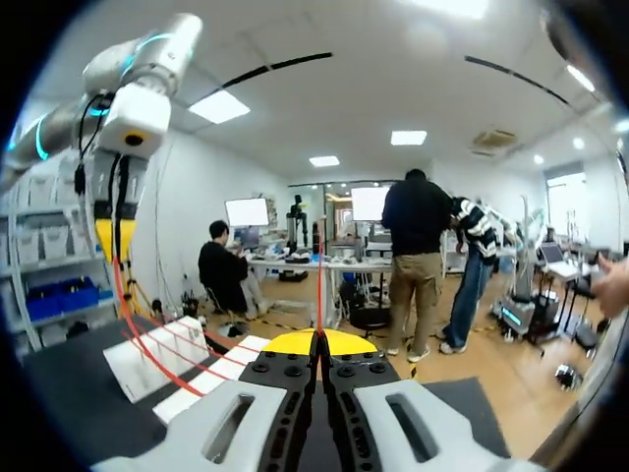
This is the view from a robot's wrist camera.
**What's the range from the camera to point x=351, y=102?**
216.1 centimetres

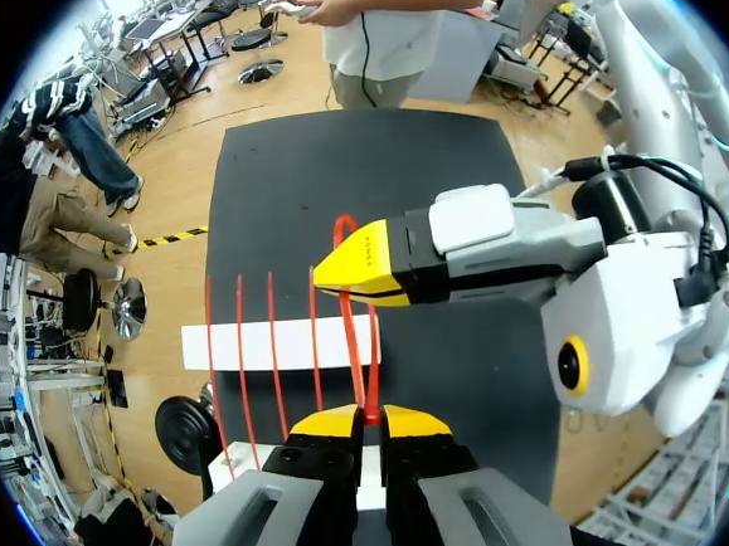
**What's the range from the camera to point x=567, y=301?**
9.5 centimetres

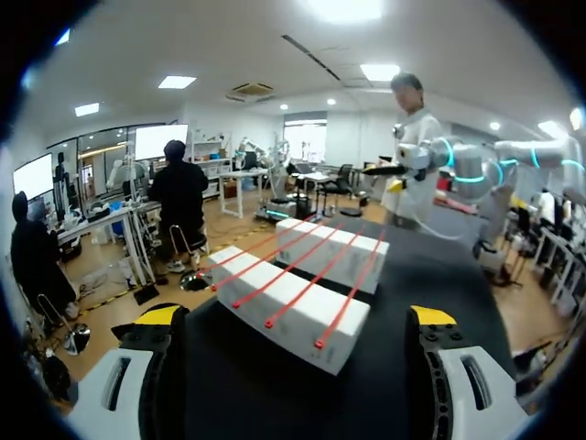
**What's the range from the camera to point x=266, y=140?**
555.9 centimetres

